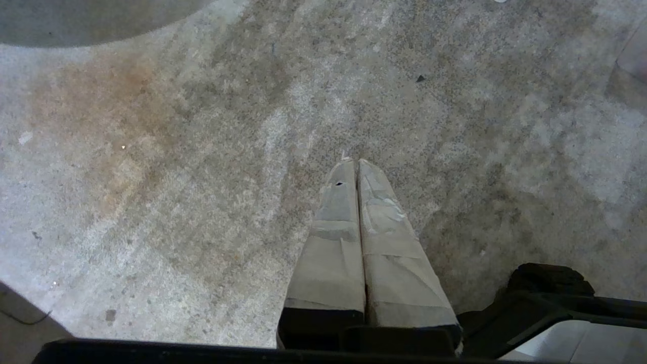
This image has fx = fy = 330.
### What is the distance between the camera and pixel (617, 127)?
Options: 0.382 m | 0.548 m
0.548 m

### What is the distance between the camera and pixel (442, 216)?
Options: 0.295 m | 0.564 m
0.564 m

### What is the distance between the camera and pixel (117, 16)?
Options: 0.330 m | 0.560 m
0.560 m

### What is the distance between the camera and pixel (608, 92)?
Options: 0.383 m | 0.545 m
0.545 m

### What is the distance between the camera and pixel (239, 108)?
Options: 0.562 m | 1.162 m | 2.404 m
0.562 m

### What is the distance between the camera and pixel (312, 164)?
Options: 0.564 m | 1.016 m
0.564 m

